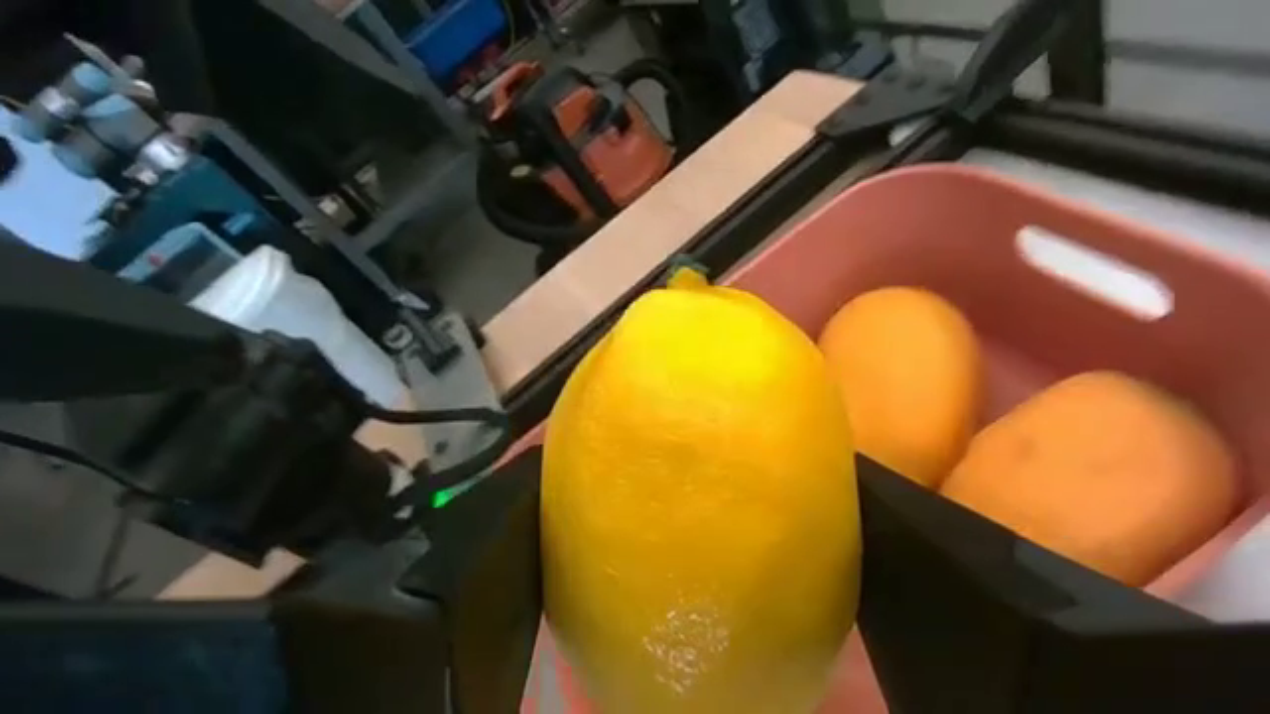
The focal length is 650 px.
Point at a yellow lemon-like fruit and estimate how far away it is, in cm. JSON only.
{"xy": [703, 508], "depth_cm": 7.7}
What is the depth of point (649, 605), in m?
0.078
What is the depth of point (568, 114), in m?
1.731
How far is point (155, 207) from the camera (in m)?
2.035
